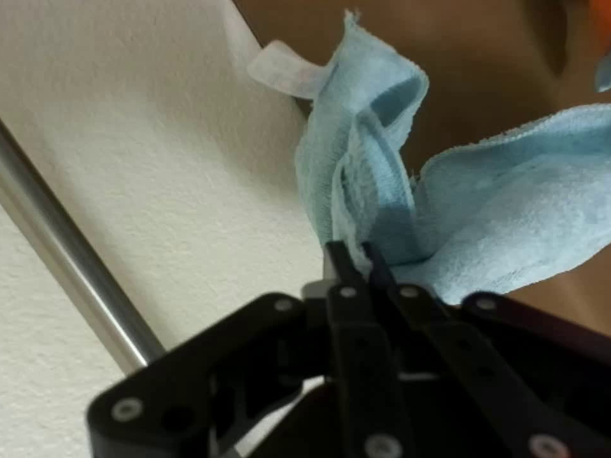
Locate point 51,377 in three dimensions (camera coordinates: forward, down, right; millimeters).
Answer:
(226, 75, -128)

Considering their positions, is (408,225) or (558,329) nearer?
(558,329)

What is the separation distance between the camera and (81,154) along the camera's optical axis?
0.27 meters

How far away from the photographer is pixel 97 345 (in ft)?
0.80

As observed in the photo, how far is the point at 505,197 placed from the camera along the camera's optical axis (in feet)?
0.58

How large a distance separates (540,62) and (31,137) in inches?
12.81

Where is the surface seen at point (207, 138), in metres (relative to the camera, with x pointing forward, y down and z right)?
(0.331, -0.065, -0.071)

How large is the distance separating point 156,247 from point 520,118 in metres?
0.26

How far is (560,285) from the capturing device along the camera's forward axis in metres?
0.36

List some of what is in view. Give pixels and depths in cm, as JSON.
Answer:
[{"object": "light-blue cloth", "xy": [529, 210], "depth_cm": 17.3}]

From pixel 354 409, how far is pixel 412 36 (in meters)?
0.30

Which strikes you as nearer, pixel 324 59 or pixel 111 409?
pixel 111 409

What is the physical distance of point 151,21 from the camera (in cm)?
32.7

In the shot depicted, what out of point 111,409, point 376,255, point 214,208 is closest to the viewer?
point 111,409

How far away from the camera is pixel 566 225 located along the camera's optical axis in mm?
175

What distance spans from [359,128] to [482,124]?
19.7 centimetres

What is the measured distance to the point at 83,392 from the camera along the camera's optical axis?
0.23 meters

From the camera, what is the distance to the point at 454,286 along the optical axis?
16.8cm
